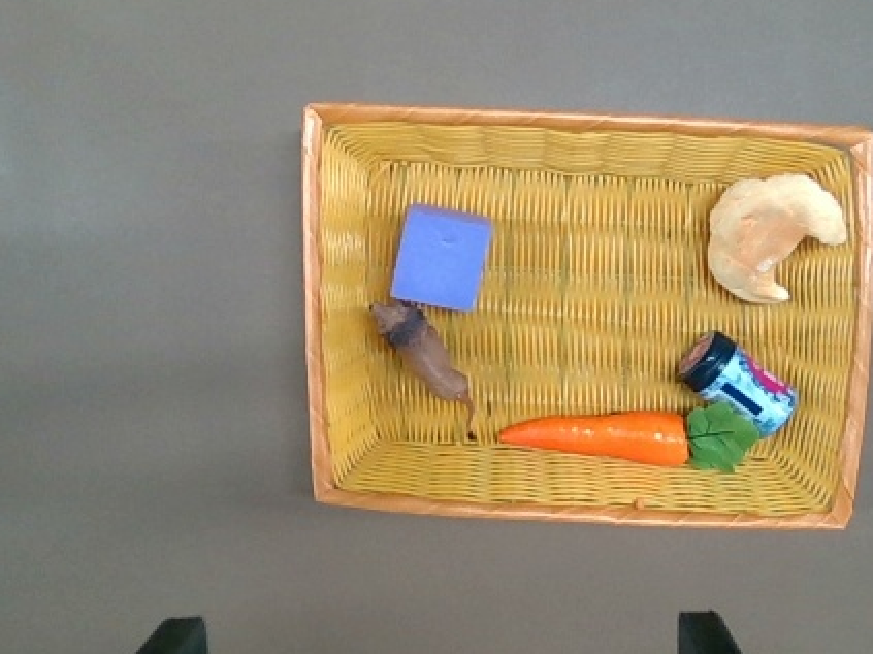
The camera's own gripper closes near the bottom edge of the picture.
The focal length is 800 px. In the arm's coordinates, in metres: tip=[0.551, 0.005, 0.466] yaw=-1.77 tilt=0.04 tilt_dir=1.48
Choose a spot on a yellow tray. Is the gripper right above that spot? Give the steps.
Yellow tray: pixel (314, 312)
Spot straight below the gripper: (506, 340)
Offset right in the image ≈ -0.132 m
Offset up in the image ≈ 0.028 m
Image right, in the arm's axes = (cos(yaw), sin(yaw)) = (cos(-1.77), sin(-1.77)) = (-0.198, -0.980)
Image up, in the arm's axes = (-sin(yaw), cos(yaw)) = (0.980, -0.198)
Move = offset right · image right + offset up · image up = -0.132 · (-0.198, -0.980) + 0.028 · (0.980, -0.198) = (0.054, 0.124) m
Goal = tip + move = (0.551, 0.005) + (0.054, 0.124) = (0.605, 0.129) m
Distance to move = √(0.054² + 0.124²) = 0.135 m
Lined up (within 0.02 m)? 0.135 ≥ 0.02, so no
